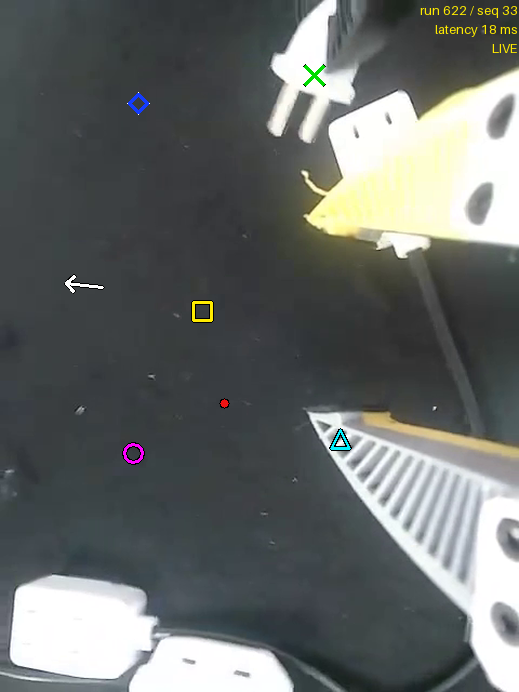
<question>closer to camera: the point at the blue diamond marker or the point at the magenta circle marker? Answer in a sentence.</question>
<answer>I'd say the point at the magenta circle marker.</answer>
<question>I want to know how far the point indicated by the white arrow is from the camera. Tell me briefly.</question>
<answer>10.1in from the camera.</answer>
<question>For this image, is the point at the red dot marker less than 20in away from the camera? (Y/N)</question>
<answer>Y</answer>
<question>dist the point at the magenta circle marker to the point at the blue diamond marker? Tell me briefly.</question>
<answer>Around 7.1in.</answer>
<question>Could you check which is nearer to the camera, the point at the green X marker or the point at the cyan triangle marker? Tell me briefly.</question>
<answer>Should be the point at the cyan triangle marker.</answer>
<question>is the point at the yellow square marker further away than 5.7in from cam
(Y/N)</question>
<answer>Y</answer>
